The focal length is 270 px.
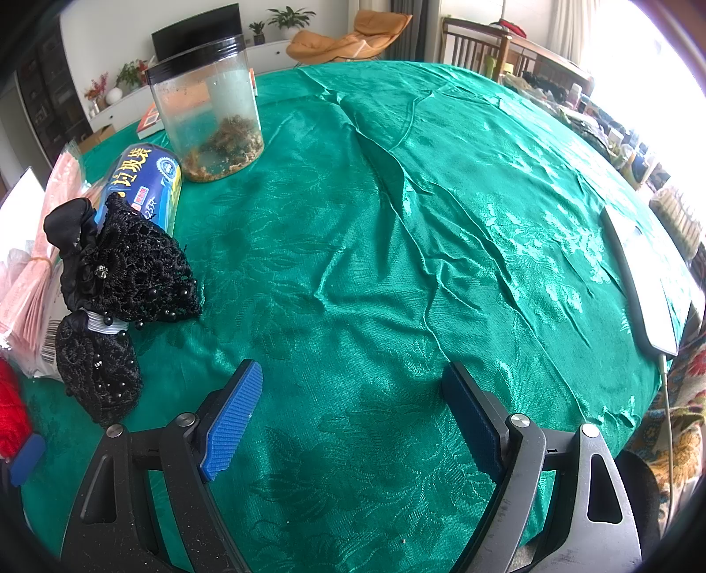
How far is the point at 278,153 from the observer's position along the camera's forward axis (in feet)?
0.69

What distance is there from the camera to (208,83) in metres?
0.13

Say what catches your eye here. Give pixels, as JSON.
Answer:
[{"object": "clear jar", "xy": [207, 110]}]

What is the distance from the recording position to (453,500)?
0.08 metres

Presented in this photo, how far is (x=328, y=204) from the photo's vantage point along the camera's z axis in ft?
0.56

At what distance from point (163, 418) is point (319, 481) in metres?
0.08

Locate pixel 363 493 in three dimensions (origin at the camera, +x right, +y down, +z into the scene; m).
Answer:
(0.006, 0.081, 0.088)

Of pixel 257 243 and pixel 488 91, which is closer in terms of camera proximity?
pixel 257 243

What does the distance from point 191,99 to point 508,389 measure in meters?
0.26

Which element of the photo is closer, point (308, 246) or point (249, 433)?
point (249, 433)

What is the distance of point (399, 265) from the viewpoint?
0.14 m

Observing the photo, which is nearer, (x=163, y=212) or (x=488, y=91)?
(x=163, y=212)

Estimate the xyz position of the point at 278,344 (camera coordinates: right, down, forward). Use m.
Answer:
(-0.033, 0.024, 0.123)

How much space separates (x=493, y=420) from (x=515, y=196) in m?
0.19

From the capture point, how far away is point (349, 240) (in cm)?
15.4

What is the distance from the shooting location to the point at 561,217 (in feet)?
0.56

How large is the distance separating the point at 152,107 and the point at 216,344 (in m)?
0.48

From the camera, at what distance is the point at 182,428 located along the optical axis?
2.48 inches
